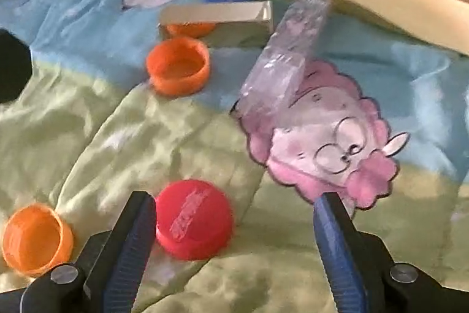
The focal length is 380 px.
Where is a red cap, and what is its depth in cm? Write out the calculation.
Position in the image: (194, 219)
Edge pixels: (193, 178), (195, 261)
Span in pixels = sqrt((195 - 193)^2 + (261 - 178)^2) = 83 px
Actual span ≈ 3.1 cm
Distance = focal length * actual span / span in pixels = 380 * 3.1 / 83 = 14.2 cm
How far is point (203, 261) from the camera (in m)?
0.13
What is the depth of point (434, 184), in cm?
14.5
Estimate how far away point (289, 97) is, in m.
0.17
